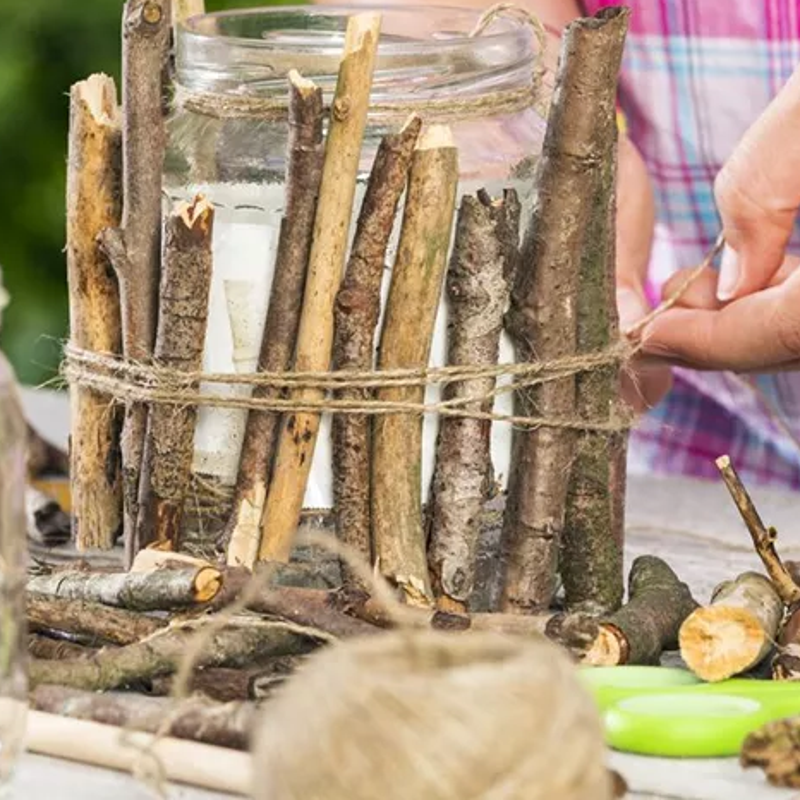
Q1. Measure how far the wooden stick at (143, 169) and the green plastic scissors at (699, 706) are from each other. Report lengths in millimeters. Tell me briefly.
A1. Around 181 mm, point to point.

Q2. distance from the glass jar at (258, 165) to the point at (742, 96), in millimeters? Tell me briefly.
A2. 262 mm or so.

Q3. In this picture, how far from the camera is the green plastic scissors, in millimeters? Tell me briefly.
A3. I'd say 676 mm.

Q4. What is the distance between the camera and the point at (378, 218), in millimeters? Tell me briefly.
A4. The point at (378, 218) sits about 722 mm away.

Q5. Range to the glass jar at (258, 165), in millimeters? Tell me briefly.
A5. 736 mm, roughly.

